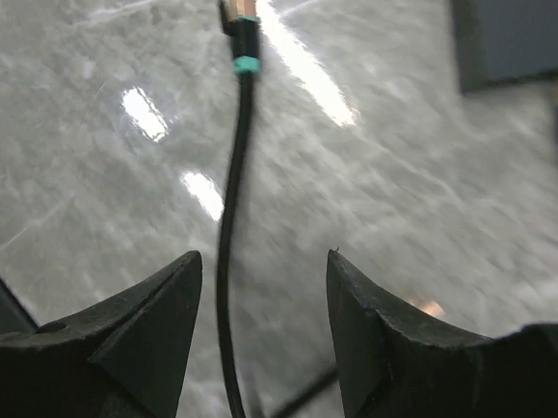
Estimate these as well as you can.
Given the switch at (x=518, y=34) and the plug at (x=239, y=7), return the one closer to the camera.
the switch
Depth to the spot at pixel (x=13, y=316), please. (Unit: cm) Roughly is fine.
~19 centimeters
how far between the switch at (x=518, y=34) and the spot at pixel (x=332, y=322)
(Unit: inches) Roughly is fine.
~5 inches
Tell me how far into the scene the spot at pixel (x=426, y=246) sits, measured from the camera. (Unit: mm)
~171 millimeters
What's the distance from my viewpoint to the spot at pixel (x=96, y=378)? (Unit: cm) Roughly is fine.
~6 centimeters
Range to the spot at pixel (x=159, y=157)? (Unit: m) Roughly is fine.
~0.18 meters
